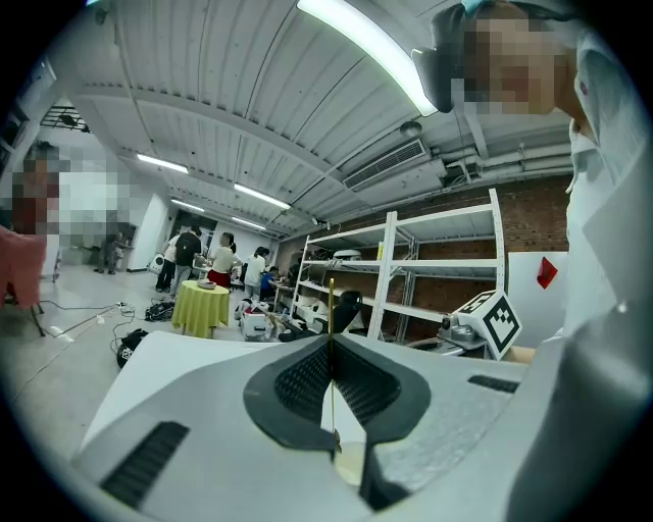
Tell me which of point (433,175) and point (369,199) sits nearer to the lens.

point (433,175)

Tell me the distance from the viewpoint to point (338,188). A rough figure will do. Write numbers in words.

ten feet

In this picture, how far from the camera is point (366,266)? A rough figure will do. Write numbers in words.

seven feet

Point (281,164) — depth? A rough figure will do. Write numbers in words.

eight feet

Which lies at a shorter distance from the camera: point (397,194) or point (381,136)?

point (381,136)

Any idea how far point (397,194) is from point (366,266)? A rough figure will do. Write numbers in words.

four feet

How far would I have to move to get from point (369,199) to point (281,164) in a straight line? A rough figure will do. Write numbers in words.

six feet

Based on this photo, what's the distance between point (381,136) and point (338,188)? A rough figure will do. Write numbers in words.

five feet

